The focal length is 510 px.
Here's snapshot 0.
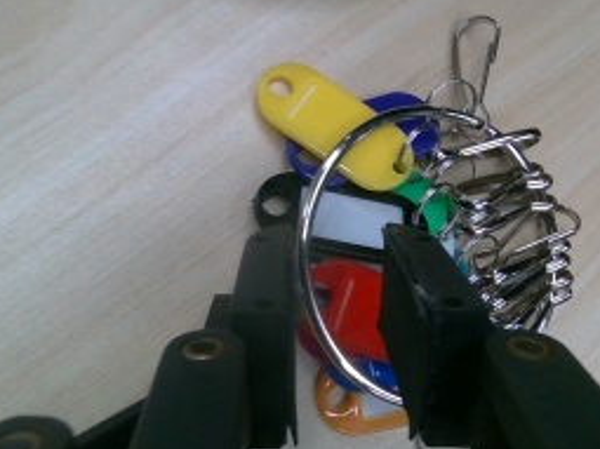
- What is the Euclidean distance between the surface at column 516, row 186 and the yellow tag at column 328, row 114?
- Around 0.064 m, point to point.
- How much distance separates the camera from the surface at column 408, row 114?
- Estimated at 0.144 m.
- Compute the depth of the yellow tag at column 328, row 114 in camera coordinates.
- About 0.140 m.
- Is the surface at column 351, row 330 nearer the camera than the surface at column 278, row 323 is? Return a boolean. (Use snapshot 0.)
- false
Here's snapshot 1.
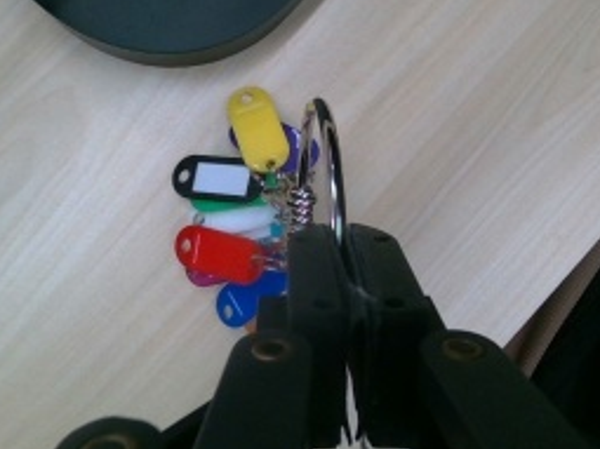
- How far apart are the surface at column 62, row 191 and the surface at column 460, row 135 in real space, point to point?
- That's roughly 0.199 m.
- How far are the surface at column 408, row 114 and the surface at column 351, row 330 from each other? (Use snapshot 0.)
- I get 0.064 m.
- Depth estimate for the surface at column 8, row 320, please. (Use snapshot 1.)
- 0.242 m.
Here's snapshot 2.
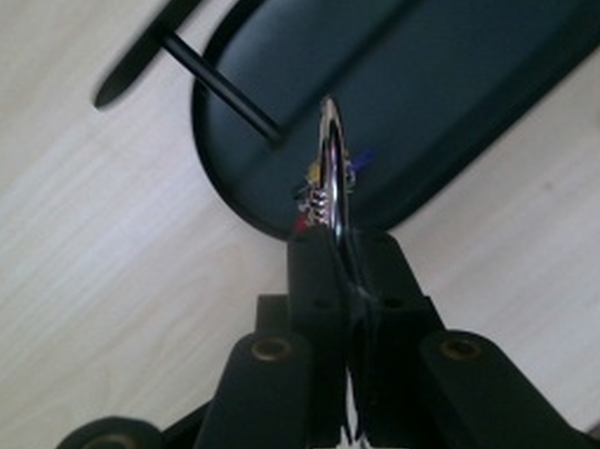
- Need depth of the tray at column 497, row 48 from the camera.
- 0.302 m, roughly.
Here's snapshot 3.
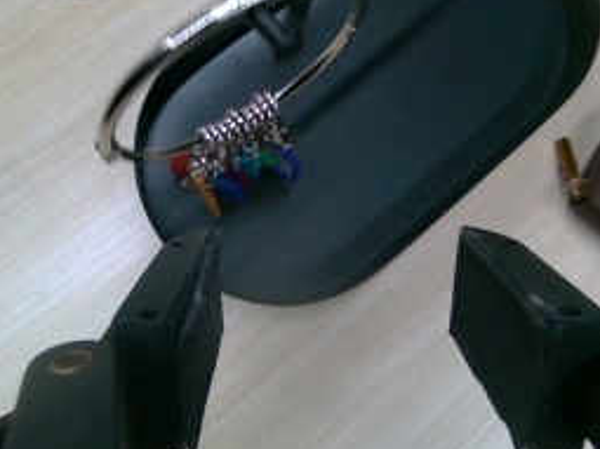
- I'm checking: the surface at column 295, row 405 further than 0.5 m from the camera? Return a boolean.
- false
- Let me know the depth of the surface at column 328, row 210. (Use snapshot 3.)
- Roughly 0.291 m.
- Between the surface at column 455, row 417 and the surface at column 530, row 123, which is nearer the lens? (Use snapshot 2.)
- The surface at column 455, row 417 is nearer.
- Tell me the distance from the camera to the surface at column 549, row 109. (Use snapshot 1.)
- Roughly 0.270 m from the viewpoint.
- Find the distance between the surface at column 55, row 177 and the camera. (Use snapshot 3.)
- Roughly 0.268 m.
